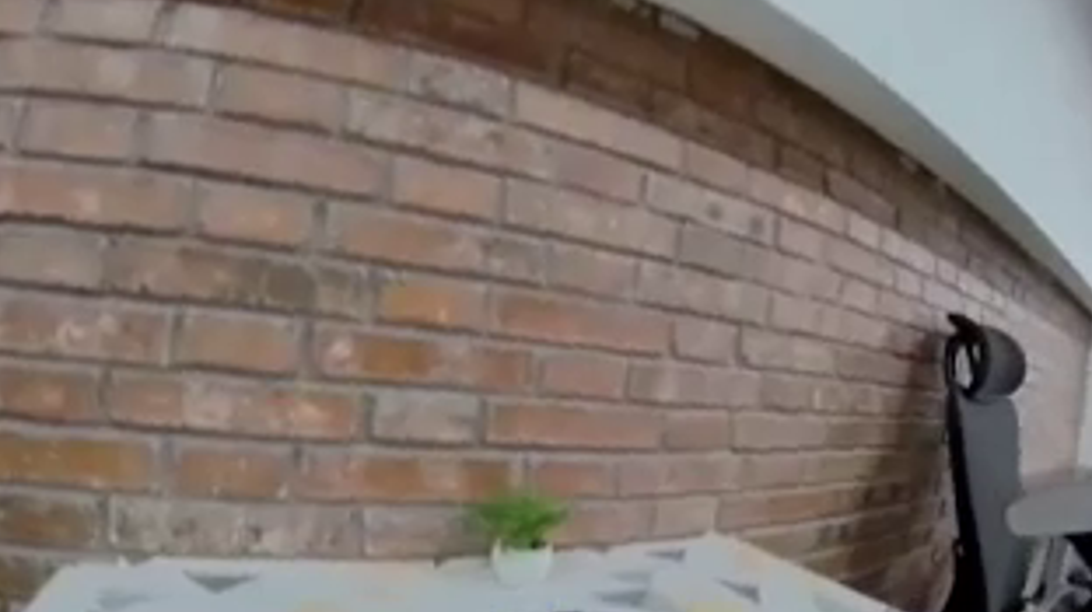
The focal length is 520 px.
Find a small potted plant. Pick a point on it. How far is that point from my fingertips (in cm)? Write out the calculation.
Where the fingertips would meet: pixel (564, 604), depth ≈ 11.0 cm
Small potted plant: pixel (512, 515), depth ≈ 50.3 cm
Ahead = object depth - fingertip depth = 50.3 - 11.0 = 39.3 cm
Right of the fingertips ≈ -2.3 cm
Down from the fingertips ≈ 9.7 cm
Distance = √(ahead² + right² + down²) = √(39.3² + (-2.3)² + 9.7²) = 40.5 cm
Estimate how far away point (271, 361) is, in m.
0.464
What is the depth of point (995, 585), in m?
0.707
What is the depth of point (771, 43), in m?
0.596
